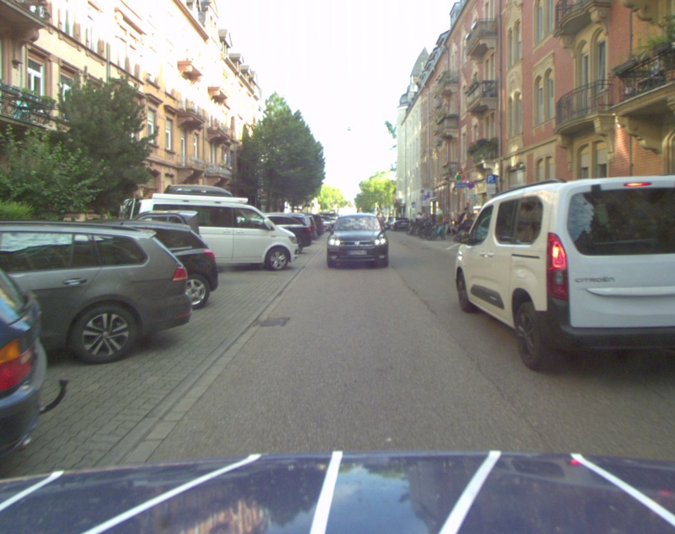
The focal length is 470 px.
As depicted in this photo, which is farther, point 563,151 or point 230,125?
point 230,125

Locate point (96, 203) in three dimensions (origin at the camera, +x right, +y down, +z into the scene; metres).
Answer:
(-8.26, -2.24, 15.87)

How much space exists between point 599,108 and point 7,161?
58.7ft

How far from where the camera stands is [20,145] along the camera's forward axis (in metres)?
15.7

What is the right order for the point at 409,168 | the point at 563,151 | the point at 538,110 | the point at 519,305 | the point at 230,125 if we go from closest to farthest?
the point at 519,305, the point at 563,151, the point at 538,110, the point at 230,125, the point at 409,168

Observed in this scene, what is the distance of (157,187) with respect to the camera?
94.0ft

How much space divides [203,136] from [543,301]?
3605cm

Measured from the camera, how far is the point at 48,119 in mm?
15925

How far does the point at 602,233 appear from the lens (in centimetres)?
388

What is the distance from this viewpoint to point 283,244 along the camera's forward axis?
1350cm

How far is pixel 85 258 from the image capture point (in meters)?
4.93

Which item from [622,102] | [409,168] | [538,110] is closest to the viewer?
[622,102]

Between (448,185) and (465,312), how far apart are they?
3333 cm

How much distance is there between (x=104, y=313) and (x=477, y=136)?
2968 cm

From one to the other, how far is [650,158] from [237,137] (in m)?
40.3

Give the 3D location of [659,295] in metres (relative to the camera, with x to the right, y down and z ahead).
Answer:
(2.66, 0.22, 3.88)

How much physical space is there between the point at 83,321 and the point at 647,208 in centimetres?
536

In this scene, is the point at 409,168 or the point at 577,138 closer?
the point at 577,138

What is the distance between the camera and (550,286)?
13.4 feet

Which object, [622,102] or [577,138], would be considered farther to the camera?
[577,138]

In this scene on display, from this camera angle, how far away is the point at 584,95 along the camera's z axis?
52.3ft

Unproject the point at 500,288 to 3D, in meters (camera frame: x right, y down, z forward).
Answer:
(1.81, 0.22, 5.22)

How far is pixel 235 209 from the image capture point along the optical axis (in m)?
12.8
